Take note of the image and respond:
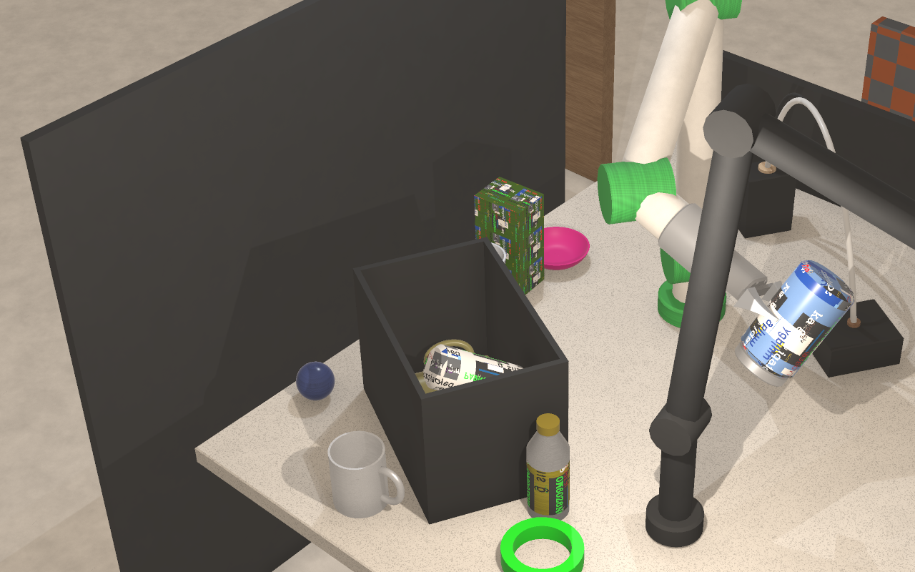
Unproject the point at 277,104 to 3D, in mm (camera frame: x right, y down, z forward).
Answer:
(-280, -282, 2520)

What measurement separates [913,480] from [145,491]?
3.993 feet

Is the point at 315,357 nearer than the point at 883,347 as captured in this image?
No

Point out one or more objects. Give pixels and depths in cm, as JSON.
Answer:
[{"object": "box", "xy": [514, 227], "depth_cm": 247.5}]

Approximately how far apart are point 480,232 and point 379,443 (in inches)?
19.07

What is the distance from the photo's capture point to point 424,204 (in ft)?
9.524

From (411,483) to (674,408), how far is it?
1.362 feet

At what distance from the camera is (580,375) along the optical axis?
2398 mm

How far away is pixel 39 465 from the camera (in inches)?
128.03

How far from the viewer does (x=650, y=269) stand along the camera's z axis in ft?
8.537

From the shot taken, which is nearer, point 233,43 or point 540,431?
point 540,431

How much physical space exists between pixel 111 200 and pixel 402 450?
1.845ft

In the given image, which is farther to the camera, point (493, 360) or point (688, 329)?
point (493, 360)

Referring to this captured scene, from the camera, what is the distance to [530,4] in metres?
2.901

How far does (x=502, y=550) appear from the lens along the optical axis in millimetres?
2087

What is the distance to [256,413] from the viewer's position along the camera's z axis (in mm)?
2355

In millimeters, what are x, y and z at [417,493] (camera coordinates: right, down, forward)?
(-55, 281, 2193)

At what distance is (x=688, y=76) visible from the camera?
7.098 ft
